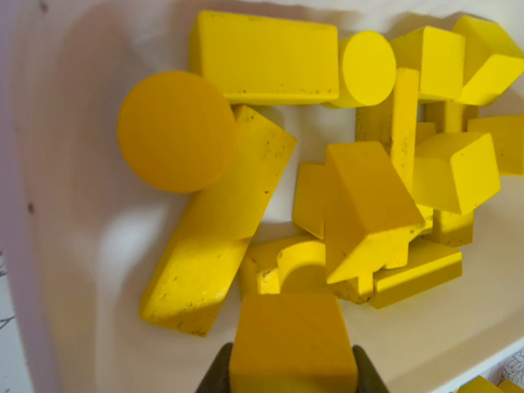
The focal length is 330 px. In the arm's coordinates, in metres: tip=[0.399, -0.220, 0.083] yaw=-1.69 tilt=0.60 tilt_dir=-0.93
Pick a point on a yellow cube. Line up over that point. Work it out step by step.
Yellow cube: at (498, 61)
Spot straight below the gripper: (294, 363)
Gap right in the image ≈ 0.118 m
Gap up in the image ≈ 0.100 m
Image right, in the arm's axes = (cos(yaw), sin(yaw)) = (cos(-1.69), sin(-1.69)) = (-0.119, -0.993)
Image up, in the arm's axes = (-sin(yaw), cos(yaw)) = (0.993, -0.119)
Move = gap right × image right + gap up × image up = 0.118 × (-0.119, -0.993) + 0.100 × (0.993, -0.119) = (0.085, -0.129) m
Goal = tip + move = (0.399, -0.220) + (0.085, -0.129) = (0.484, -0.349) m
Length of the move = √(0.085² + (-0.129)²) = 0.154 m
Lined up to begin with (within 0.02 m)? 0.154 ≥ 0.02, so no
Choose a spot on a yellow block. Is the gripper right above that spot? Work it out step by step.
Yellow block: at (211, 238)
Spot straight below the gripper: (294, 363)
Gap right in the image ≈ -0.013 m
Gap up in the image ≈ 0.026 m
Image right, in the arm's axes = (cos(yaw), sin(yaw)) = (cos(-1.69), sin(-1.69)) = (-0.119, -0.993)
Image up, in the arm's axes = (-sin(yaw), cos(yaw)) = (0.993, -0.119)
Move = gap right × image right + gap up × image up = -0.013 × (-0.119, -0.993) + 0.026 × (0.993, -0.119) = (0.027, 0.010) m
Goal = tip + move = (0.399, -0.220) + (0.027, 0.010) = (0.426, -0.210) m
Length of the move = √(0.027² + 0.010²) = 0.029 m
Lined up (within 0.02 m)? 0.029 ≥ 0.02, so no
